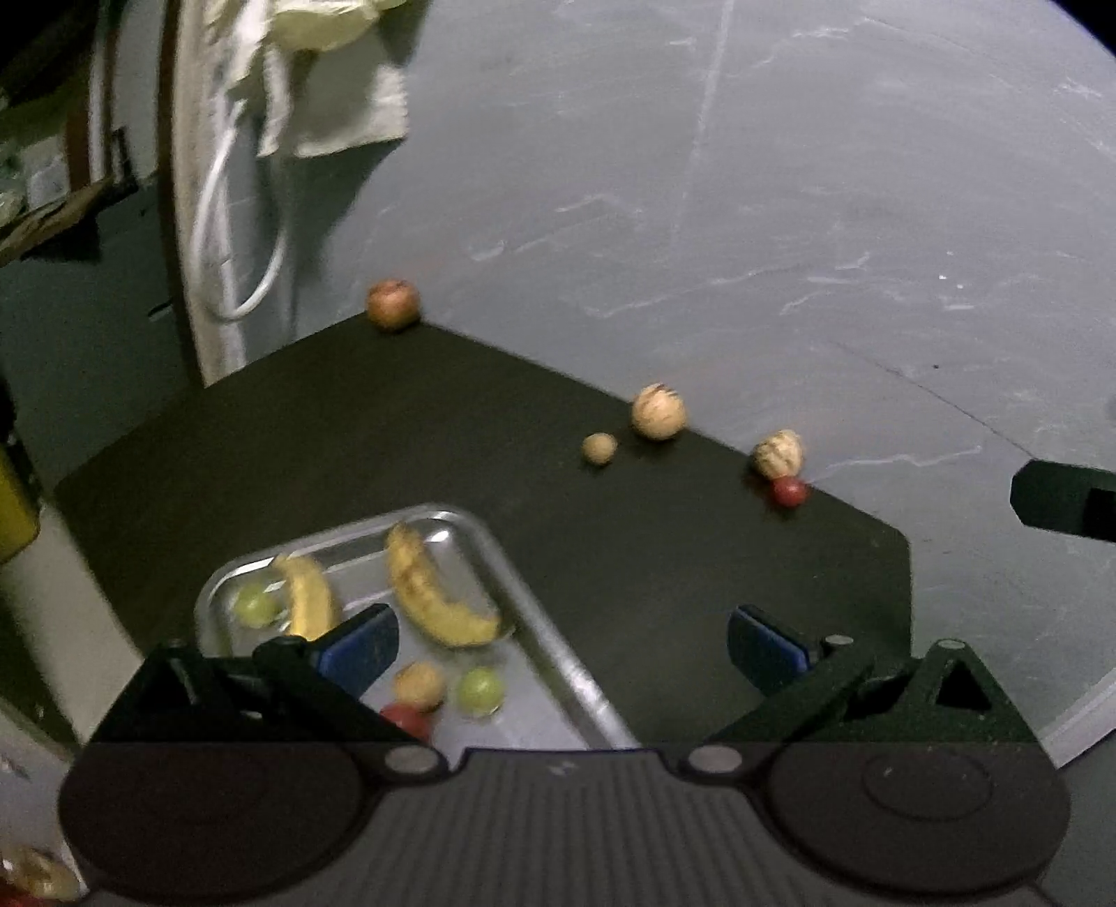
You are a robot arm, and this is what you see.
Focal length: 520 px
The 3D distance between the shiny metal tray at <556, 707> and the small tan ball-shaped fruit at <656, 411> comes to 0.281 meters.
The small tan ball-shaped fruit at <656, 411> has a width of 0.050 meters.
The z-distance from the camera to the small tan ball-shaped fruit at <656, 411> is 0.462 meters.
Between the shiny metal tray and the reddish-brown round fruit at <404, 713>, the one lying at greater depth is the shiny metal tray.
